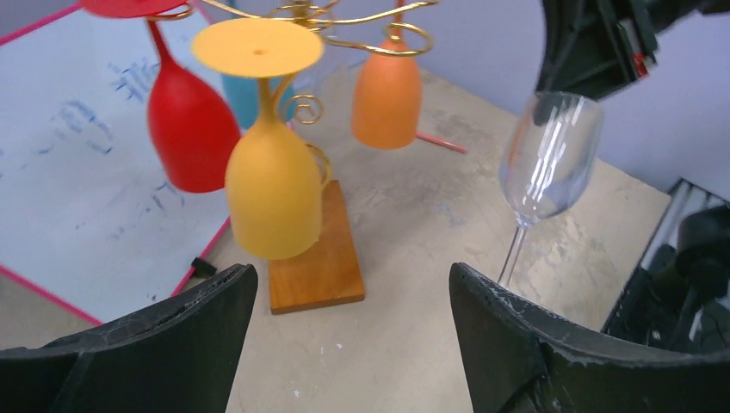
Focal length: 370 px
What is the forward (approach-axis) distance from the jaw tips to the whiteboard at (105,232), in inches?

About 6.8 in.

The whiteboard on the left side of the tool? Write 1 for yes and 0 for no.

1

